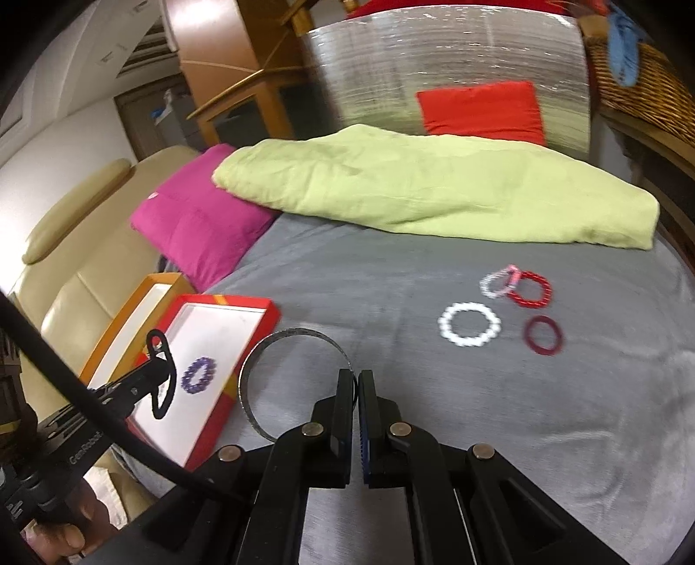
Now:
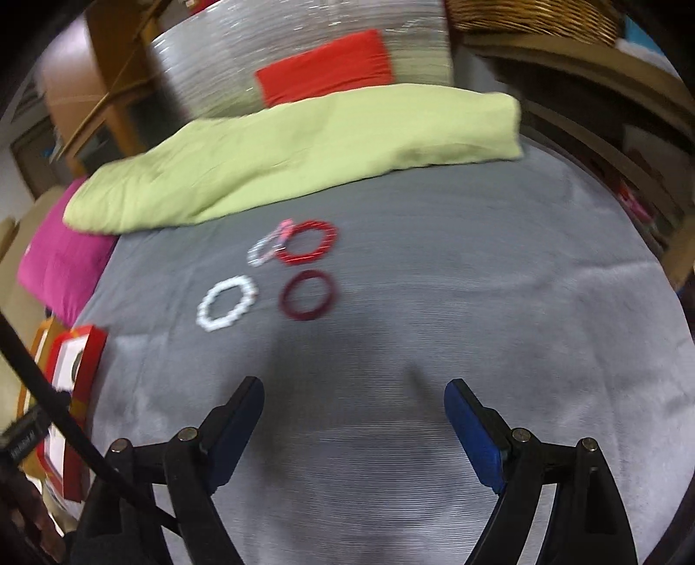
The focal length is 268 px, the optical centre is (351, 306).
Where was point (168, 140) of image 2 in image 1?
[335, 136]
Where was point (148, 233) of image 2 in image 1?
[324, 222]
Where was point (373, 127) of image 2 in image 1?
[565, 200]
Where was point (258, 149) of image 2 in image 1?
[471, 186]
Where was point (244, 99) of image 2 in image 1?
[402, 116]
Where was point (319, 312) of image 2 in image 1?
[554, 351]
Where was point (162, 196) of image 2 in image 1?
[365, 195]
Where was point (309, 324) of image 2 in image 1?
[547, 358]
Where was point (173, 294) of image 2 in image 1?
[390, 298]
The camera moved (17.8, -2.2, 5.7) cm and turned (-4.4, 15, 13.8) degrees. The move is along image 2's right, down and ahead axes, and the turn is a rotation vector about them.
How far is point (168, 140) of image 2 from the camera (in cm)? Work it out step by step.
Match in image 1: (335, 136)
Lens distortion: too large to triangulate
Depth by eye ≈ 48.8 cm
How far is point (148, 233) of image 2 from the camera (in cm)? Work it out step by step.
Match in image 1: (324, 222)
Lens distortion: too large to triangulate
Depth by eye ≈ 41.2 cm
